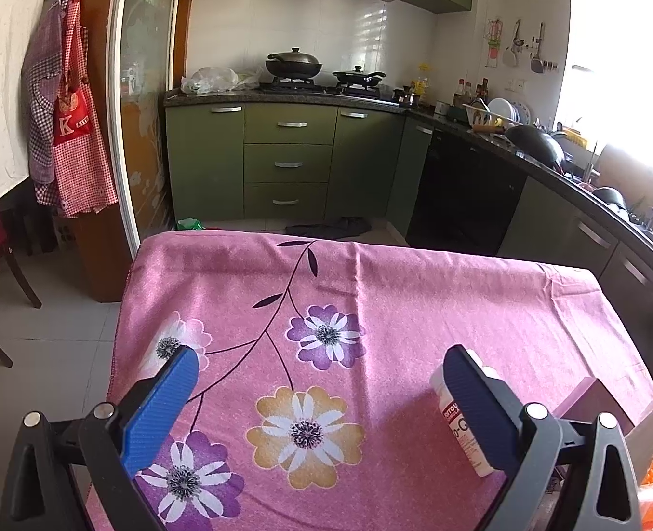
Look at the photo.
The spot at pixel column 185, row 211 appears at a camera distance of 4.9 ft.
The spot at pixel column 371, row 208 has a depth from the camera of 5.8 ft.
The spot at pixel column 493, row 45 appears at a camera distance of 4.0 ft.
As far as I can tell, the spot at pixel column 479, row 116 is 3.9 ft from the camera.
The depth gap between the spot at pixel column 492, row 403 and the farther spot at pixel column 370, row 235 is 5.4 ft.
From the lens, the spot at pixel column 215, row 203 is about 4.9 ft away.
